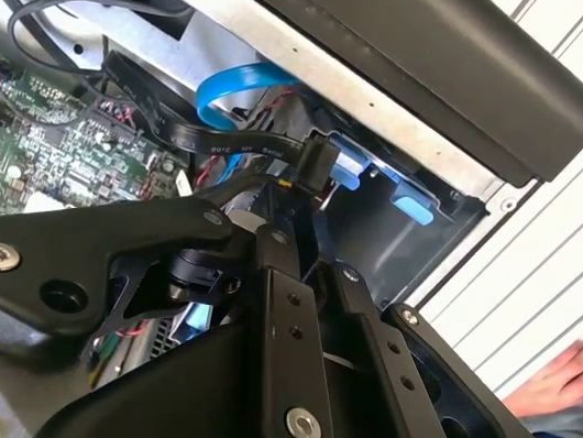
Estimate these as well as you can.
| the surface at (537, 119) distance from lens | 0.138 meters. |
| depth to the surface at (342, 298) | 0.113 meters. |
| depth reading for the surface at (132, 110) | 0.273 meters. |
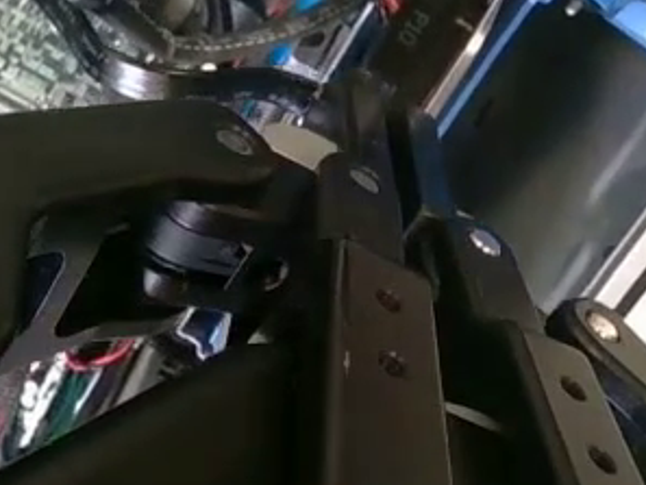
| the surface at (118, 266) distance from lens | 0.108 meters. |
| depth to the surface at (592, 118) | 0.222 meters. |
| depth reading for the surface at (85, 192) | 0.092 meters. |
